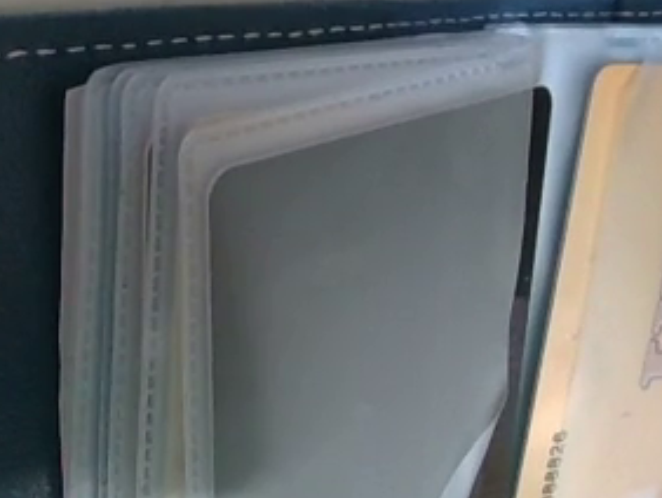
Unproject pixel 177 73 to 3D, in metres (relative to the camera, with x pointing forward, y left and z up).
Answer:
(0.086, 0.015, 0.017)

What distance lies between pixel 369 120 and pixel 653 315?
68 mm

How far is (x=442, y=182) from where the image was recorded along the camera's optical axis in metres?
0.11

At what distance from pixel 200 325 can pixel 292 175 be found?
0.02m

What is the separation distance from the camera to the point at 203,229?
0.299ft

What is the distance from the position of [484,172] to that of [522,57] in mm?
15

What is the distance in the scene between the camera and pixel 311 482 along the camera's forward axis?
11.2 centimetres

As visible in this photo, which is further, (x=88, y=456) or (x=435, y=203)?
(x=435, y=203)

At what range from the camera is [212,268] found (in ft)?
0.30

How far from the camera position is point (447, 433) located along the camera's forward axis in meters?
0.13

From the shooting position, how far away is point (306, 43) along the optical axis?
10.3 cm

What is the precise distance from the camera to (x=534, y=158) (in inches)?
4.88

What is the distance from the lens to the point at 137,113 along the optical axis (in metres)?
0.09

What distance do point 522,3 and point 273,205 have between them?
0.178ft

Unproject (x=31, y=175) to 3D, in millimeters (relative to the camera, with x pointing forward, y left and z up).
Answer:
(84, 28, 7)

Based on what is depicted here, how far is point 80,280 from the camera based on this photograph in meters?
0.09

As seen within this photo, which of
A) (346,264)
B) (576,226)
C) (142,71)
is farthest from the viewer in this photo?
(576,226)

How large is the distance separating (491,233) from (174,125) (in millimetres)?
51

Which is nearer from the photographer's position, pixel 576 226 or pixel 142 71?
pixel 142 71

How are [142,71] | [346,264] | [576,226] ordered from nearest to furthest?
[142,71] → [346,264] → [576,226]

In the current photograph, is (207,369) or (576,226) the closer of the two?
(207,369)

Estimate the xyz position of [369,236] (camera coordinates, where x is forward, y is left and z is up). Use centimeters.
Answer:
(10.7, -0.4, 0.2)
